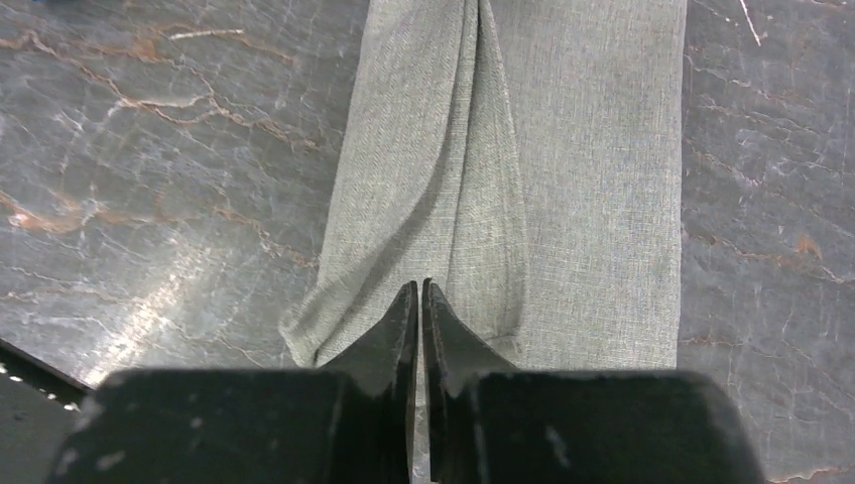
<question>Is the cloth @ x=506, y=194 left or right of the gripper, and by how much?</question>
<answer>right 0.043 m</answer>
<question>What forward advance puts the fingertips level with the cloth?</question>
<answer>0.080 m</answer>
